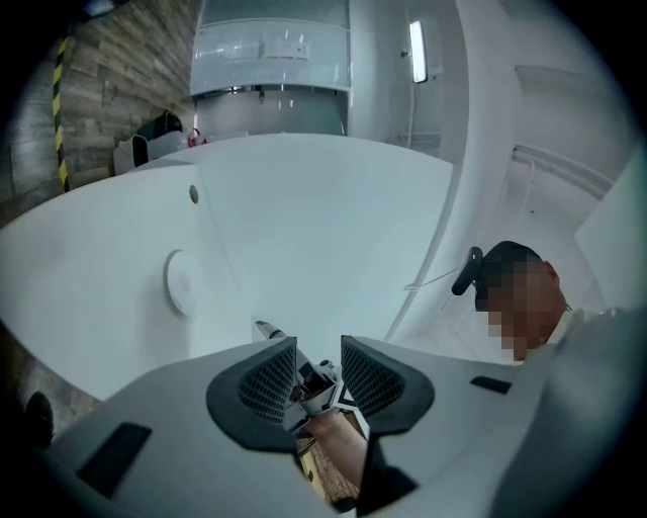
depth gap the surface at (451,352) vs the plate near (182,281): 150 cm
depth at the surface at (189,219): 35 cm
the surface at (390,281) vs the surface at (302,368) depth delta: 96 cm
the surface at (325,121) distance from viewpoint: 204 cm
